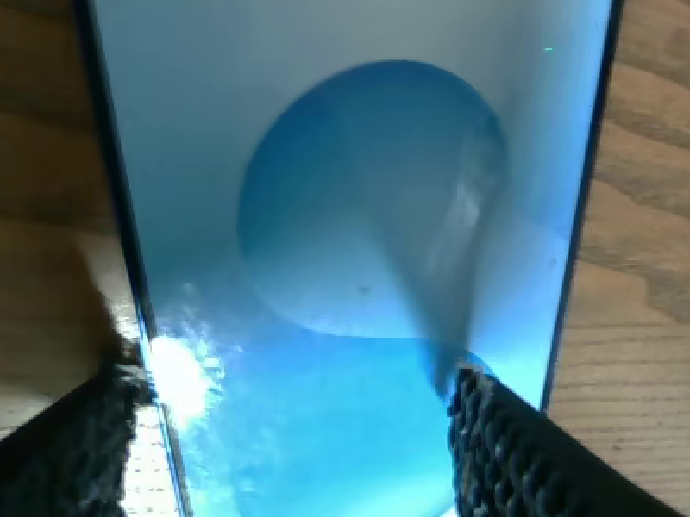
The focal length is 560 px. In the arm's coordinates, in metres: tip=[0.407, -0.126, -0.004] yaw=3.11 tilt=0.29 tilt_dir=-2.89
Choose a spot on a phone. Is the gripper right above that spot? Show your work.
Phone: pixel (347, 45)
Going straight down, the gripper lands at: (287, 397)
Gap right in the picture ≈ 0.008 m
Gap up in the picture ≈ 0.058 m
Picture right, in the arm's axes = (cos(yaw), sin(yaw)) = (cos(3.11), sin(3.11)) = (-1.000, 0.032)
Picture up, in the arm's axes = (-sin(yaw), cos(yaw)) = (-0.032, -1.000)
Move = gap right * picture right + gap up * picture up = 0.008 * (-1.000, 0.032) + 0.058 * (-0.032, -1.000) = (-0.010, -0.058) m
Goal = tip + move = (0.407, -0.126) + (-0.010, -0.058) = (0.397, -0.184) m
Length of the move = sqrt((-0.010)^2 + (-0.058)^2) = 0.059 m
Lined up (within 0.02 m)? 0.059 >= 0.02, so no
